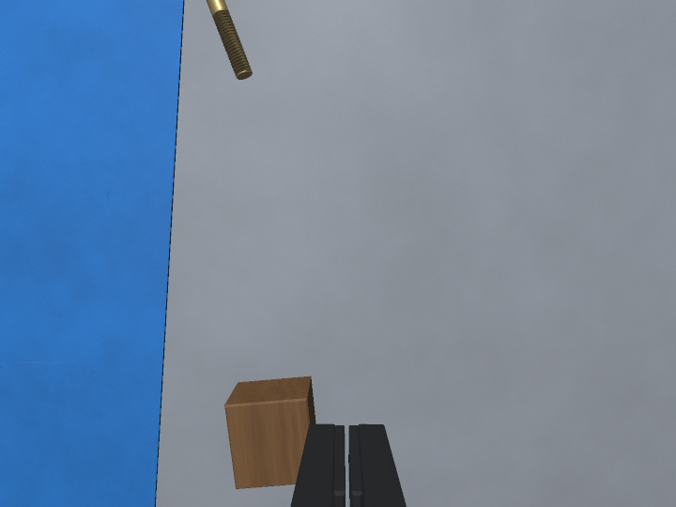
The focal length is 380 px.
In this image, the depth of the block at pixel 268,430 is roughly 17 cm.
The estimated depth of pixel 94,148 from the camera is 18 cm.
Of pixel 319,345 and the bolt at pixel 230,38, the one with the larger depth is pixel 319,345.
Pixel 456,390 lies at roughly 20 cm from the camera.
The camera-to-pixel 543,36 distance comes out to 18 cm.
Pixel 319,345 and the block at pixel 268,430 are 5 cm apart.
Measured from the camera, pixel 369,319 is 19 cm away.
